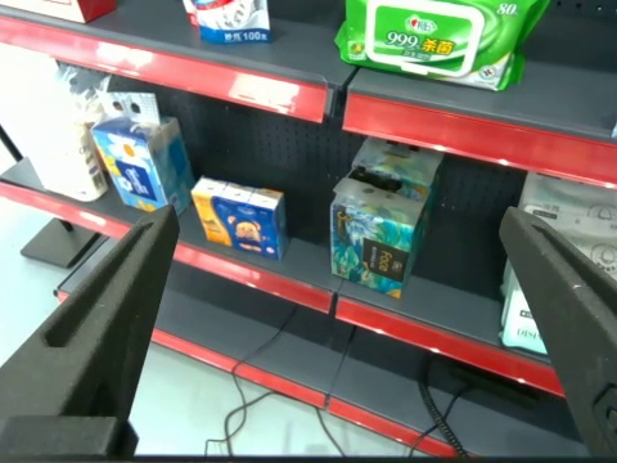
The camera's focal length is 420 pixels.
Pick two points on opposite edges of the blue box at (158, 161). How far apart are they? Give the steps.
Real size ≈ 15.0 cm
Edge pixels: (111, 175), (186, 154)
Size in the image = √((186 − 111)² + (175 − 154)²) = 78 px
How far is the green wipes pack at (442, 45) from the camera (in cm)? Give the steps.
Real size ≈ 19.2 cm
Edge pixels: (337, 45), (519, 45)
Size in the image = 519 − 337 = 182 px
Distance from the camera = focal length × real size ÷ size in the image = 420 × 19.2 ÷ 182 = 44.3 cm
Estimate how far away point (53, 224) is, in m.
1.440
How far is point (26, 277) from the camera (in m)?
1.343
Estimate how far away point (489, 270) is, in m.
0.770
